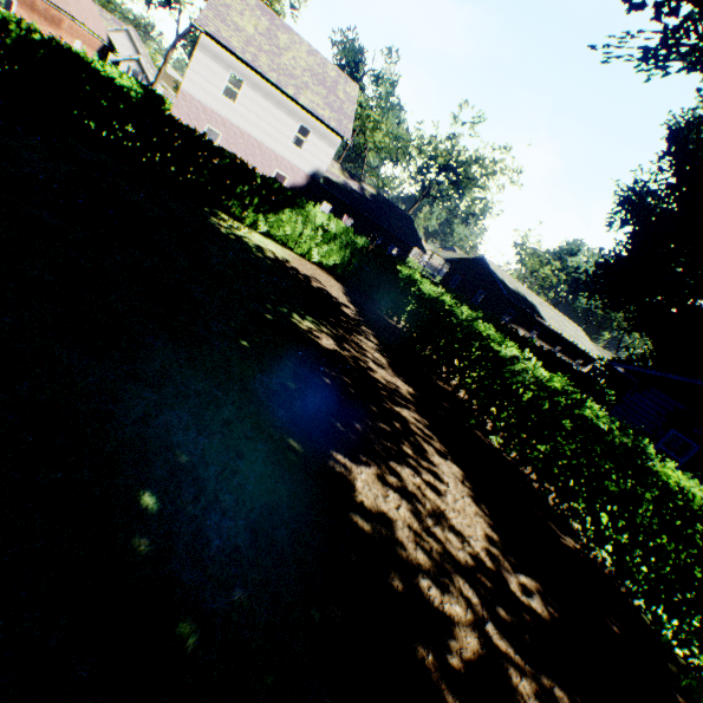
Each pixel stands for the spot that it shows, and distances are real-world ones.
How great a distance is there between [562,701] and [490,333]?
7601 mm

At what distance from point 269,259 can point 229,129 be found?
17061mm

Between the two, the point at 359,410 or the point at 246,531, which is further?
the point at 359,410

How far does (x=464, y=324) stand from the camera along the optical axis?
36.7ft

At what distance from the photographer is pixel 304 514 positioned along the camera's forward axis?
4.00m

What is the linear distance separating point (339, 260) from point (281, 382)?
12165 mm

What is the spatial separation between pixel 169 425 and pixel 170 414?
0.64ft

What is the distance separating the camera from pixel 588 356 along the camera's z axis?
4788cm

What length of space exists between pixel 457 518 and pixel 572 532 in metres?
3.66

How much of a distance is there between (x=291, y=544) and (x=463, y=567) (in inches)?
95.7

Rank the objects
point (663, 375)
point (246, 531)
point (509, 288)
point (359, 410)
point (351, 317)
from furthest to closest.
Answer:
point (509, 288) → point (663, 375) → point (351, 317) → point (359, 410) → point (246, 531)

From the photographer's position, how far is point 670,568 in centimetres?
553

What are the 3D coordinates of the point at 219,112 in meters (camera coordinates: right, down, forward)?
(-8.56, -15.45, 24.24)

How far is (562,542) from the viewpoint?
274 inches

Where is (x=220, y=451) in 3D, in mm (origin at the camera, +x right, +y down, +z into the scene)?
(-1411, 1075, 4090)

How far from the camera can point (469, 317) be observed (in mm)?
11726

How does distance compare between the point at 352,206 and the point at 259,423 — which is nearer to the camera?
the point at 259,423

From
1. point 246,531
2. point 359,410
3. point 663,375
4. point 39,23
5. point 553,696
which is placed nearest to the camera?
point 246,531

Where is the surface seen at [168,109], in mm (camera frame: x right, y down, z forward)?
(-25608, -33914, 52447)

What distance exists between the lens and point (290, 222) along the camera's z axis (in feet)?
52.7

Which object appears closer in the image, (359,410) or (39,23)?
(359,410)

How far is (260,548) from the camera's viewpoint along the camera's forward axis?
11.1 feet

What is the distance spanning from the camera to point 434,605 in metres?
3.94
